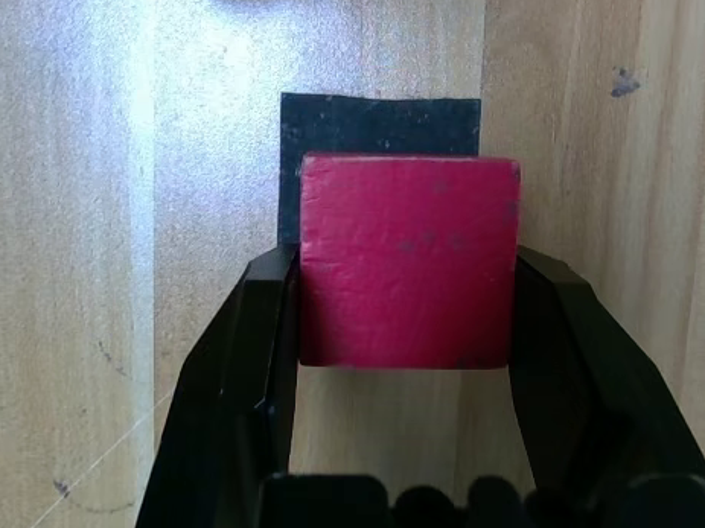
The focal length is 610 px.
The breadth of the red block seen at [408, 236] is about 0.04 m.
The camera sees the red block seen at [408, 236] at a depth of 0.11 m.
